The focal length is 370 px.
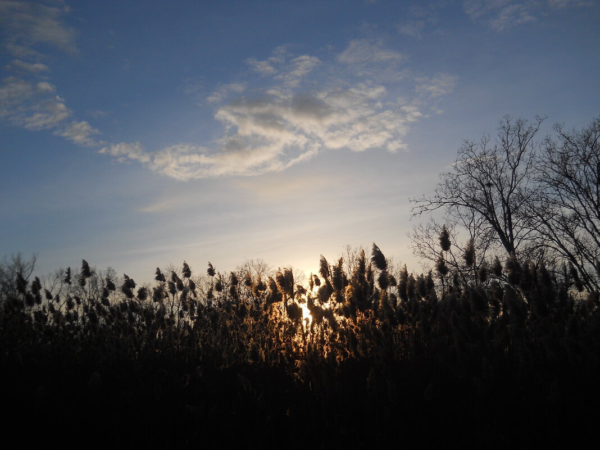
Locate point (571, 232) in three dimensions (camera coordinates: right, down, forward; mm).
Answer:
(15608, 453, 21375)

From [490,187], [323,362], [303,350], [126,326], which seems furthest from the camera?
[490,187]

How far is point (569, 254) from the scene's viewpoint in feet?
70.0

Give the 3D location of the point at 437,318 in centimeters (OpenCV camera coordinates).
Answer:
(232, 158, 625)

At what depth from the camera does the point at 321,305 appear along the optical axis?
7996mm

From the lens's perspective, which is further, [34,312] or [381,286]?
[34,312]

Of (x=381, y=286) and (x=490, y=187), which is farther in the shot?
(x=490, y=187)

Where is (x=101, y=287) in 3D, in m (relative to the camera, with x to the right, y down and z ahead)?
(-6.71, 2.13, 12.59)

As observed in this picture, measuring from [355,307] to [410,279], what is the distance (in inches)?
59.9

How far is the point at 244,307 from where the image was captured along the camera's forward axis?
33.0 ft

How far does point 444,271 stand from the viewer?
7.61m

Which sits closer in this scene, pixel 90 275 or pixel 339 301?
pixel 339 301

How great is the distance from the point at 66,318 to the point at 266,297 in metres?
6.55

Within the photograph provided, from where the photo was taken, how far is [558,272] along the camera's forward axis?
55.0 ft

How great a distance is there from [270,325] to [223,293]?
3589mm

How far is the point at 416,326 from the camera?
23.7ft

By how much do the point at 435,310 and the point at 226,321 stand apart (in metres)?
5.84

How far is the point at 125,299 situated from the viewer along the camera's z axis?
39.3 feet

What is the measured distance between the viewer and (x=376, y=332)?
20.3ft

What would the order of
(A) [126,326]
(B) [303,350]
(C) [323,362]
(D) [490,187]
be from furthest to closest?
(D) [490,187]
(A) [126,326]
(B) [303,350]
(C) [323,362]

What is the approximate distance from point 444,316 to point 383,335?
1189 millimetres

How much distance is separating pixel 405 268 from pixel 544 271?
2.97m

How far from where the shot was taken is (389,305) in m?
6.89
